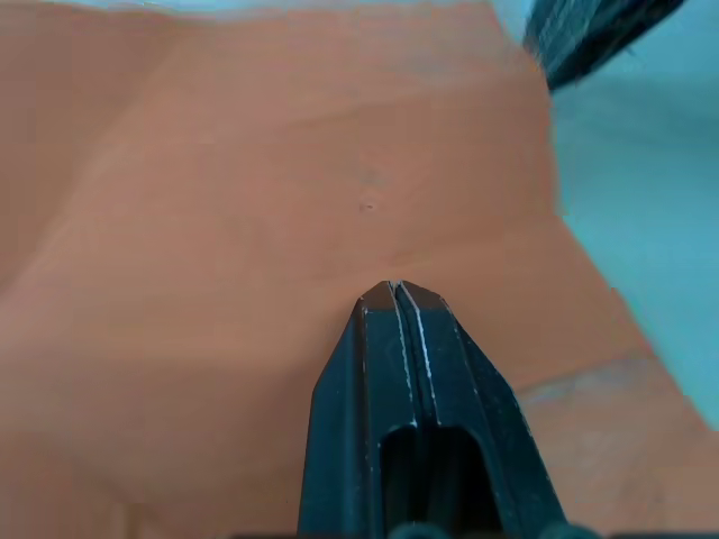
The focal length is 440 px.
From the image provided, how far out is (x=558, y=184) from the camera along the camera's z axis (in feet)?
0.392

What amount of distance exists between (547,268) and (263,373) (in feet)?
0.228

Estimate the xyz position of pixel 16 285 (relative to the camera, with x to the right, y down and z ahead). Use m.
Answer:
(-0.077, 0.004, 0.098)

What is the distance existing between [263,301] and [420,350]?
4.5 cm

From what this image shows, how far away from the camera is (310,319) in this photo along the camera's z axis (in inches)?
3.80

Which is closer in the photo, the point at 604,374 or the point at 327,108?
the point at 604,374

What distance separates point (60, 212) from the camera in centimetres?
10.9

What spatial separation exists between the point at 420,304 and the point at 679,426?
58 millimetres

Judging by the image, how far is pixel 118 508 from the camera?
75 mm

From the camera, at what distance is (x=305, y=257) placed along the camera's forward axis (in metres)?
0.106

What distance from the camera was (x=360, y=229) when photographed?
0.362ft

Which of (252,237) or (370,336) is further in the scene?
(252,237)

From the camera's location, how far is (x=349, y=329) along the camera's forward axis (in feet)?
0.252

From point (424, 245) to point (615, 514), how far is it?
0.216 ft

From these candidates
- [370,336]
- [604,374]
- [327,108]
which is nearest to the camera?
[370,336]

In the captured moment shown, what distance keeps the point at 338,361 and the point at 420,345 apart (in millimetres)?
14

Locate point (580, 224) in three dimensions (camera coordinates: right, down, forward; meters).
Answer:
(0.057, -0.012, 0.114)

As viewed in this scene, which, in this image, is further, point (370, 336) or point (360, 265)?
point (360, 265)

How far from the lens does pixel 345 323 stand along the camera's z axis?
94 mm

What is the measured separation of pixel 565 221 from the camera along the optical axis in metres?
0.114

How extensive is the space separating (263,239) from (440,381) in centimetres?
6.1

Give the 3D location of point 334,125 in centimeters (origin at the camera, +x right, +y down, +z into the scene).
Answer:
(-0.7, -4.1, 12.7)

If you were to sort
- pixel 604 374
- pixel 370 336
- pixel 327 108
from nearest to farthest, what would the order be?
pixel 370 336, pixel 604 374, pixel 327 108
